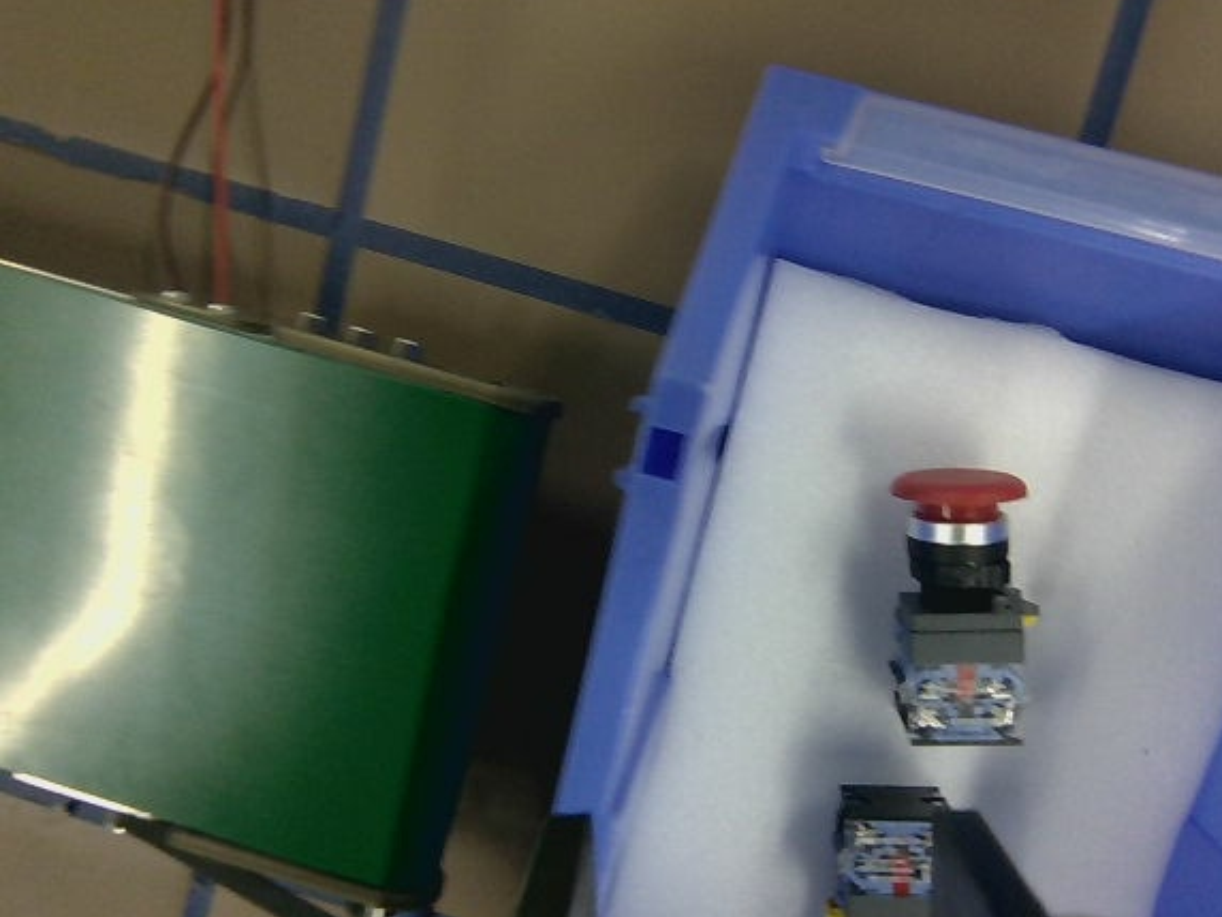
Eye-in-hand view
Prompt: The red mushroom-capped push-button located at [947, 494], length end to end? Answer in centimetres.
Response: 3.7 centimetres

Prompt: What's the camera's distance to the red mushroom-capped push-button located at [947, 494]? Answer in centimetres.
Response: 27.7 centimetres

